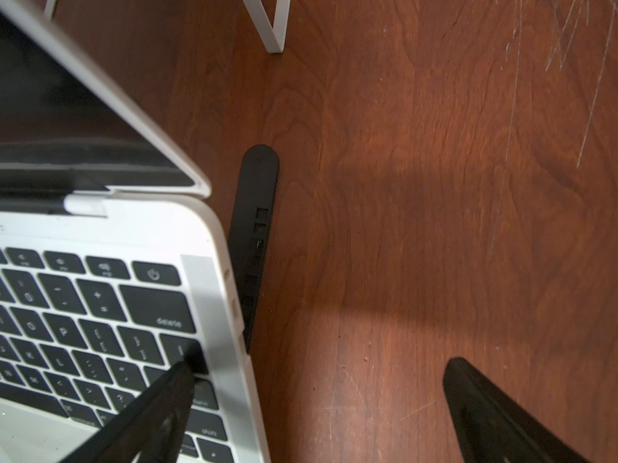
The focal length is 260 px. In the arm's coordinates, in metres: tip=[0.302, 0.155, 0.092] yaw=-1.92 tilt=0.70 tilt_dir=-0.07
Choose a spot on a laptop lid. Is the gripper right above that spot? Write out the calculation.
Laptop lid: pixel (73, 111)
Where the gripper would land: (352, 335)
Offset right in the image ≈ -0.039 m
Offset up in the image ≈ 0.063 m
Image right, in the arm's axes = (cos(yaw), sin(yaw)) = (cos(-1.92), sin(-1.92)) = (-0.342, -0.940)
Image up, in the arm's axes = (-sin(yaw), cos(yaw)) = (0.940, -0.342)
Move = offset right × image right + offset up × image up = -0.039 × (-0.342, -0.940) + 0.063 × (0.940, -0.342) = (0.073, 0.015) m
Target = tip + move = (0.302, 0.155) + (0.073, 0.015) = (0.375, 0.170) m
Length of the move = √(0.073² + 0.015²) = 0.075 m
Lined up (within 0.02 m)? 0.075 ≥ 0.02, so no
